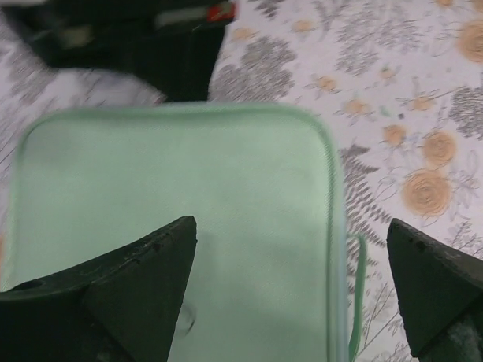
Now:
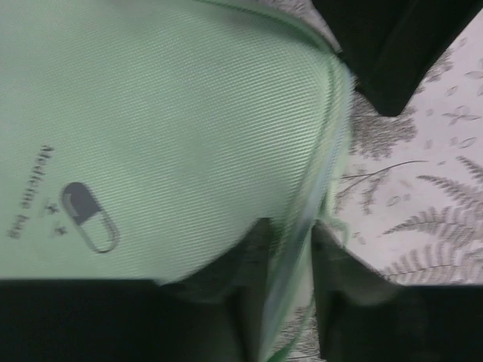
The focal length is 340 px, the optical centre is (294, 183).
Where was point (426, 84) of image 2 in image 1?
[280, 99]
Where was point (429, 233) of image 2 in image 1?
hidden
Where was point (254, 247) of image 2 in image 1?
on the gripper
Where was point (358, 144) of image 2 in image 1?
hidden
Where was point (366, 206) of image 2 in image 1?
hidden
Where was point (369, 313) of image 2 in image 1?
on the gripper
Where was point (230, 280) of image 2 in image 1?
on the gripper
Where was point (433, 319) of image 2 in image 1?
on the gripper
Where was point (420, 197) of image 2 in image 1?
hidden
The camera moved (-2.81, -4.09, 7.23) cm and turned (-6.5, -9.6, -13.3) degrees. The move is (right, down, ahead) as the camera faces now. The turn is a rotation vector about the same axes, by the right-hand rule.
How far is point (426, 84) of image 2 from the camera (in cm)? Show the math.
Same point in image 1: (280, 99)
Lens distortion: small
Corrected for the turn = (280, 99) rotated by (6.5, 9.6, 13.3) degrees = (363, 61)
Parallax in x = 363 − 426 = -63 px
Pixels from centre = 363 − 294 = 69 px
Depth = (focal length × move right − pixels from centre × move ahead) ÷ parallax = (340 × (-2.81) − 69 × 7.23) ÷ (-63) = (-955.4 − 498.87) ÷ (-63) = -1454.27 ÷ (-63) = 23.1 cm
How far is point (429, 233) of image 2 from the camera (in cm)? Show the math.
Same point in image 1: hidden, so can't triangulate
Depth by eye ≈ 21.9 cm
